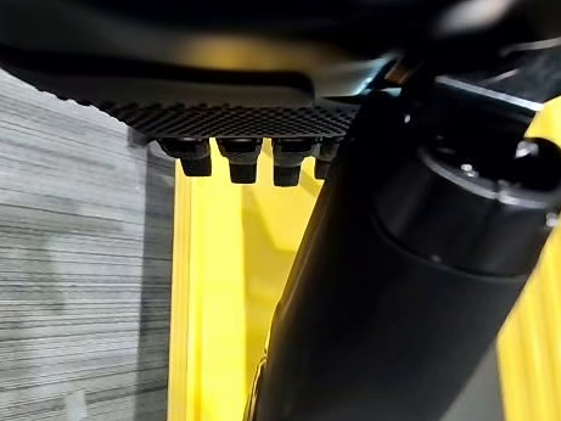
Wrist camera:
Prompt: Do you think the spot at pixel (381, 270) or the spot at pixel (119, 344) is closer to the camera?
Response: spot at pixel (381, 270)

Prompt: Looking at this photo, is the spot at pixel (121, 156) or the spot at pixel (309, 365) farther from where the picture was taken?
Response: spot at pixel (121, 156)

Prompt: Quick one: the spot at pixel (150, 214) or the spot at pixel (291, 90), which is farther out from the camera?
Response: spot at pixel (150, 214)

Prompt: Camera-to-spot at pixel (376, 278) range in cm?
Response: 6.5

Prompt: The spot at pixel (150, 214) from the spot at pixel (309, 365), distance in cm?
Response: 66.7

